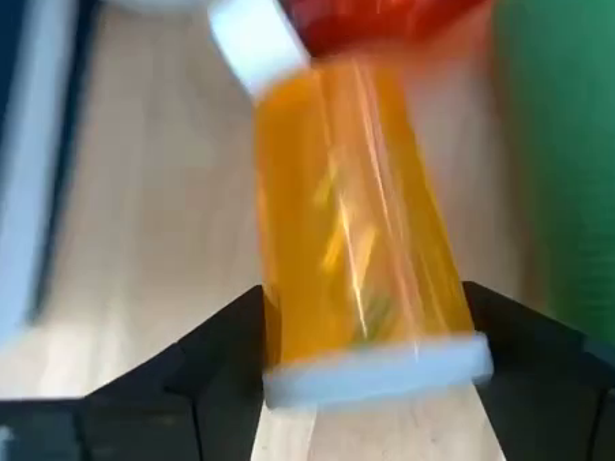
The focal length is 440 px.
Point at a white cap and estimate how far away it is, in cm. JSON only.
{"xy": [254, 32], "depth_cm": 9.4}
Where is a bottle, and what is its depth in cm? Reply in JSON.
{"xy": [372, 337], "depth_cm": 7.2}
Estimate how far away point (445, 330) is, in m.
0.074
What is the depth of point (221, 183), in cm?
12.9
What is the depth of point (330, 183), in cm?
8.1
